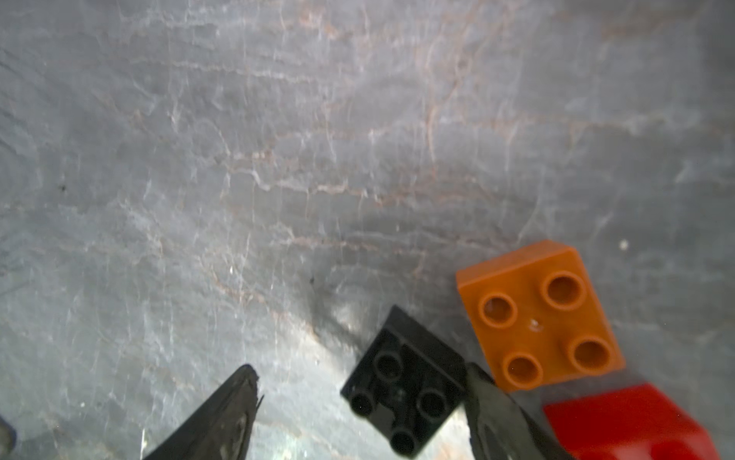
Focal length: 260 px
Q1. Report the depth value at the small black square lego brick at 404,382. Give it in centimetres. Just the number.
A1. 8.6

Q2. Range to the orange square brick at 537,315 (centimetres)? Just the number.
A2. 7.3

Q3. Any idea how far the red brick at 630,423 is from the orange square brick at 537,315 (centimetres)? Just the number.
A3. 4.0

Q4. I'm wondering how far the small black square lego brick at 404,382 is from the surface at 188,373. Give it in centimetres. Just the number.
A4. 12.6

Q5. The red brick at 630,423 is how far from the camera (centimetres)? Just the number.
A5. 7.6

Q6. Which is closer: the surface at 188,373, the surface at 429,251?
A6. surface at 429,251

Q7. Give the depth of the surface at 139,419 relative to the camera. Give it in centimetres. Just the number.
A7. 15.5

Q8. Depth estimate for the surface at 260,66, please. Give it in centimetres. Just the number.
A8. 11.4

